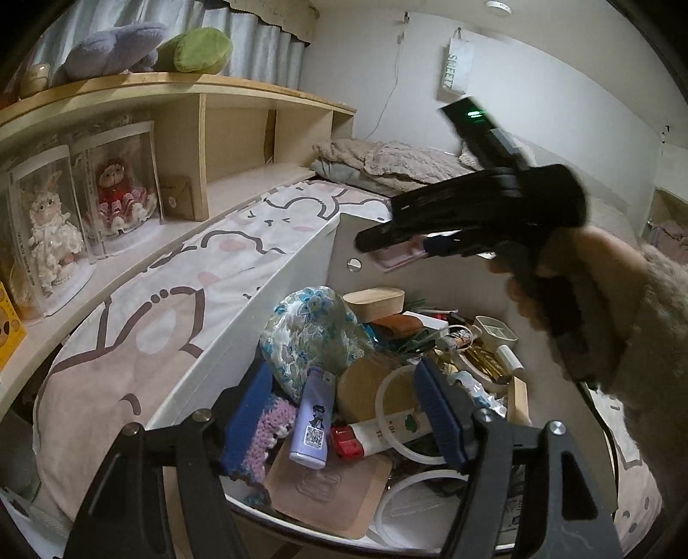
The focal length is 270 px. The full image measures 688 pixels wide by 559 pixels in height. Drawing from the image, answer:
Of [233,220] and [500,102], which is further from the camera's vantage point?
[500,102]

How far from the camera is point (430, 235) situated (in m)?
0.25

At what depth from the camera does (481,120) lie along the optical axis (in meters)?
0.13

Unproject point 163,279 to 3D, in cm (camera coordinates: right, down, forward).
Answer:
(-24.6, -2.2, 30.4)

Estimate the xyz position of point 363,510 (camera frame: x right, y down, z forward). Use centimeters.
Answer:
(1.4, 13.2, 12.3)

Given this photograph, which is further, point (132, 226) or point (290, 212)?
point (290, 212)

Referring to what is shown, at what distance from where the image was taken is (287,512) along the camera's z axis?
0.395 ft

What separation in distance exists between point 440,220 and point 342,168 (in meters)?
0.83

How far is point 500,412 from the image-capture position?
187 mm

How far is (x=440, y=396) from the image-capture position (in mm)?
85

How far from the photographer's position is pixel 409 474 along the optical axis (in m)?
0.14

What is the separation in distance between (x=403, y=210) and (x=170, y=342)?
25.3 cm

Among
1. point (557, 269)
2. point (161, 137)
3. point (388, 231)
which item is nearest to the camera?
point (557, 269)

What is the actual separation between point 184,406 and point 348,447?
9.7 cm

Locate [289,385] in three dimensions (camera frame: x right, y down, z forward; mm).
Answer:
(-37, 63, 176)

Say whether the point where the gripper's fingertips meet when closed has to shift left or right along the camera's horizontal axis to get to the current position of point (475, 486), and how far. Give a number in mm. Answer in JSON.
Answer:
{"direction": "right", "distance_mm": 32}

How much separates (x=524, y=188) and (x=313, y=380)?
185 mm

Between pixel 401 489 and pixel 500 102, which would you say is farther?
pixel 500 102

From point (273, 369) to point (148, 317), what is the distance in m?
0.20

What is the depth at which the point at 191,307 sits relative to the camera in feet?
0.92

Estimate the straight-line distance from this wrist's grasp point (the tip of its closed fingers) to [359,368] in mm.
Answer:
68

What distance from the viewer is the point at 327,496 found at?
0.13 meters

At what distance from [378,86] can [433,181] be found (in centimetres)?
68.0

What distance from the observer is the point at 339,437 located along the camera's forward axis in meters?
0.14

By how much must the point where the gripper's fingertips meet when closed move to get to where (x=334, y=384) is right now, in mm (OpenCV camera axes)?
(-5, 31, 58)

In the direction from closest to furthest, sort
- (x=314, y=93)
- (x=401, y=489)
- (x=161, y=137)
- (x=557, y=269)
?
(x=557, y=269) → (x=401, y=489) → (x=161, y=137) → (x=314, y=93)

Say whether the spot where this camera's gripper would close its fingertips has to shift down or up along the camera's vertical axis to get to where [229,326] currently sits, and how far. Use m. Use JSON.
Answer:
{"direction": "up", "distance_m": 0.018}
